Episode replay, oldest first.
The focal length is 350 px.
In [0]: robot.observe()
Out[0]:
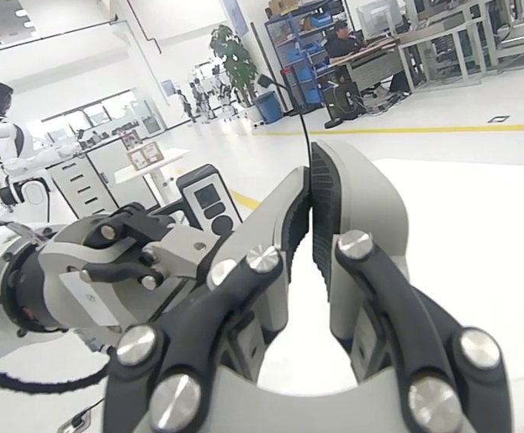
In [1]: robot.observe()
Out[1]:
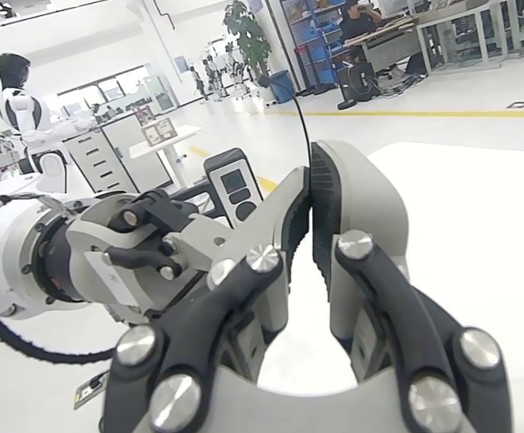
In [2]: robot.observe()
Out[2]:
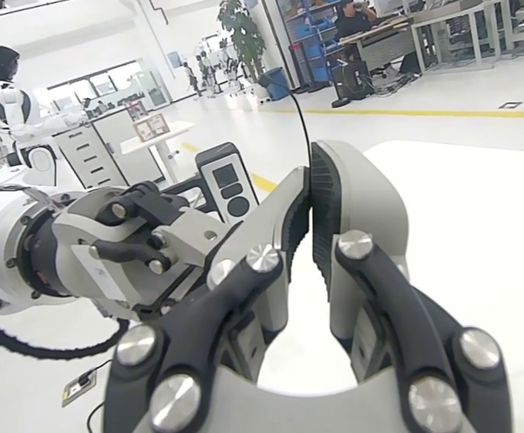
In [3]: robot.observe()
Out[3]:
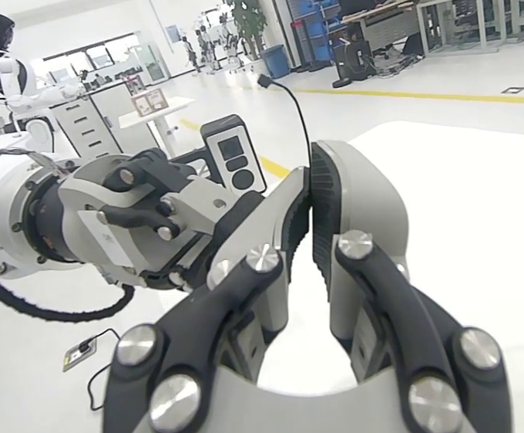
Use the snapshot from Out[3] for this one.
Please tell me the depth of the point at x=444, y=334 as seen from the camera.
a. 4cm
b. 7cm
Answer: b
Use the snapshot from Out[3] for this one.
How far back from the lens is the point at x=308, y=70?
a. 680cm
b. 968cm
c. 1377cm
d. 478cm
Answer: d
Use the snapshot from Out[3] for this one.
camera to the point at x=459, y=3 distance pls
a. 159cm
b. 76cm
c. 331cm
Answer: c
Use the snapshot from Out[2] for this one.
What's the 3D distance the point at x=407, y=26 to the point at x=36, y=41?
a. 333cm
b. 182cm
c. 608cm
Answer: c
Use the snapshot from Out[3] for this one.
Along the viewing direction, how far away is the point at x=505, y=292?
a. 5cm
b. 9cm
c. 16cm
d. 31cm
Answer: d
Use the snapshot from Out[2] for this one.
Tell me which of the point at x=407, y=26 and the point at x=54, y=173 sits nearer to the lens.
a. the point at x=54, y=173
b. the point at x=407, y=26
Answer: a
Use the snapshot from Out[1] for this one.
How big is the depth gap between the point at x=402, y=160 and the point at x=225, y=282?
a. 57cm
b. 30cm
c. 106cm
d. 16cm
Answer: a
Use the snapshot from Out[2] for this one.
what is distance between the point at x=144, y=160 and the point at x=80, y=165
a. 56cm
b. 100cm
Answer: a
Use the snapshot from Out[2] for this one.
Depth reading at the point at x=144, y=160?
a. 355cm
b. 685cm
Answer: a
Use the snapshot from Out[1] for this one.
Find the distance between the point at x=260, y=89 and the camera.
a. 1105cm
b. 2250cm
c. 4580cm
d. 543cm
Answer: d
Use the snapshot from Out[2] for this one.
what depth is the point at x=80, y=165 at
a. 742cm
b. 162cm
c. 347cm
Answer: c
